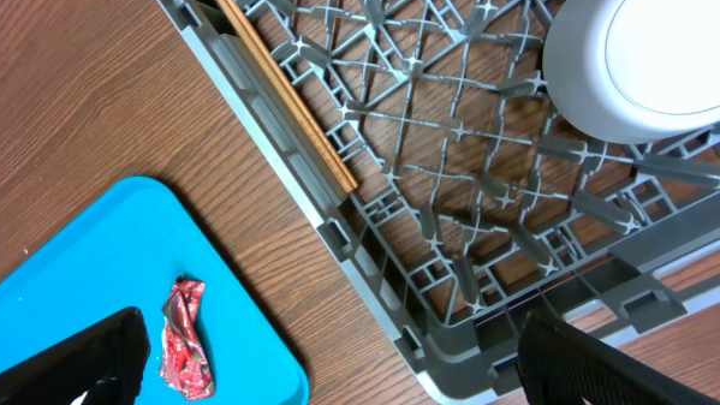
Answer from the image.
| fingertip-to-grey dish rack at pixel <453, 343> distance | 0.262 m |
